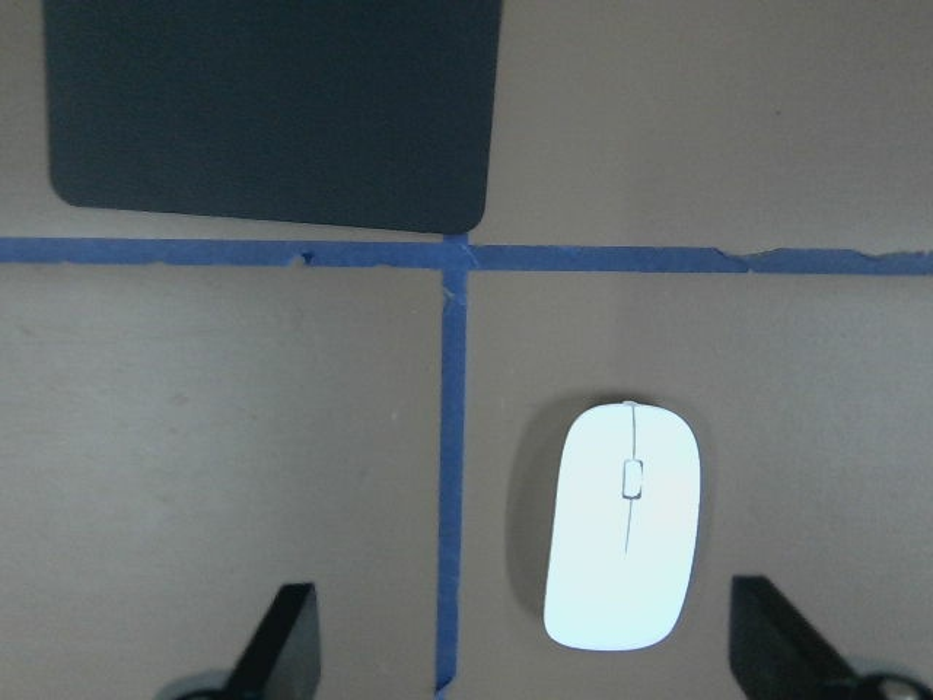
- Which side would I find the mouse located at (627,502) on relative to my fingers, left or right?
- right
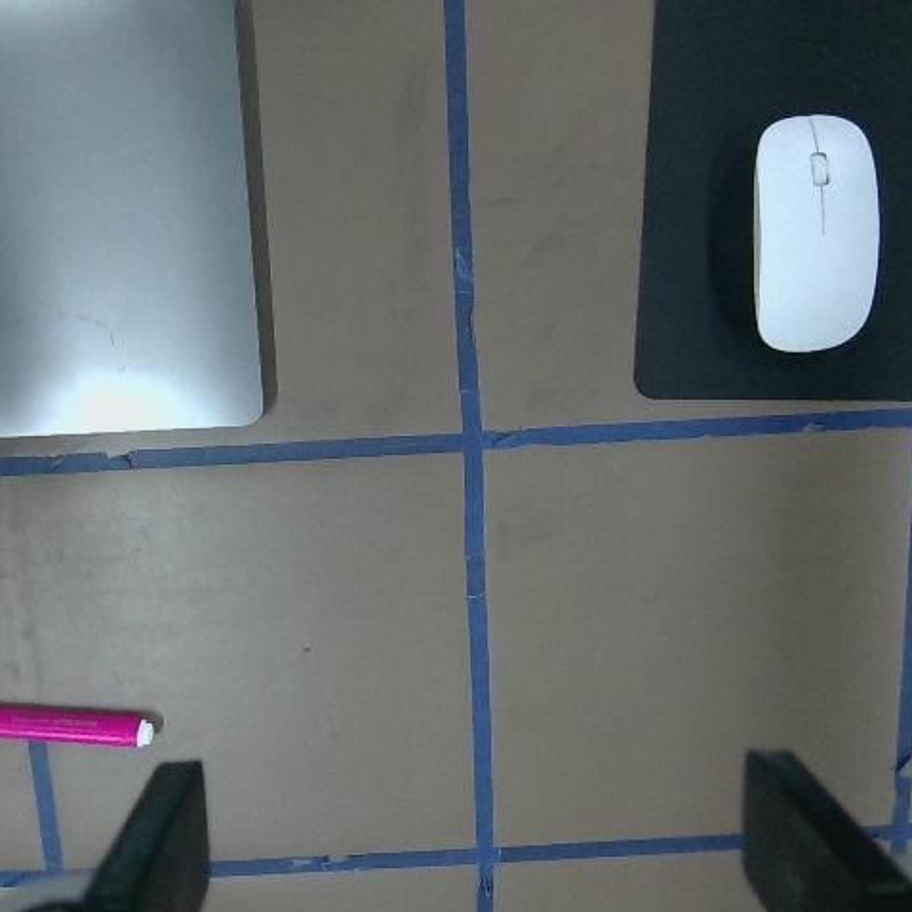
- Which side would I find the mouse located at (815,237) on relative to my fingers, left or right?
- right
